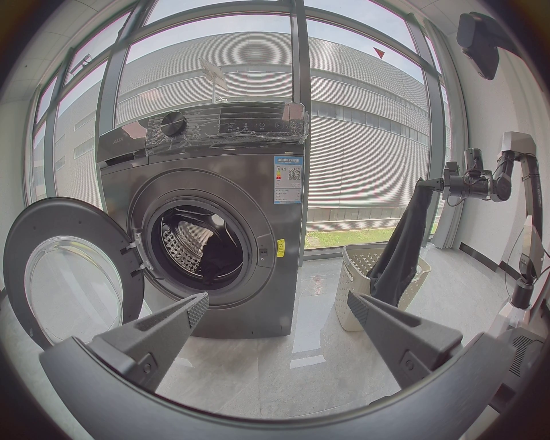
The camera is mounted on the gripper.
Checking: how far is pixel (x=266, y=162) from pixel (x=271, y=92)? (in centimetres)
Approximately 82.1 centimetres.
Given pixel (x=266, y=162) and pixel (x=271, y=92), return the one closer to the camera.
Pixel (x=266, y=162).
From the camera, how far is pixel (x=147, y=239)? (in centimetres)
Approximately 35.3 centimetres.
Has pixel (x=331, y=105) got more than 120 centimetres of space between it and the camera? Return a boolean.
False
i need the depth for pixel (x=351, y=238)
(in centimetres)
Approximately 119.3 centimetres.
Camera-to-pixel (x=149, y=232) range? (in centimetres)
Approximately 34.6 centimetres.
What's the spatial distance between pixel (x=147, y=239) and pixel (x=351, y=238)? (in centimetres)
Approximately 133.2 centimetres.
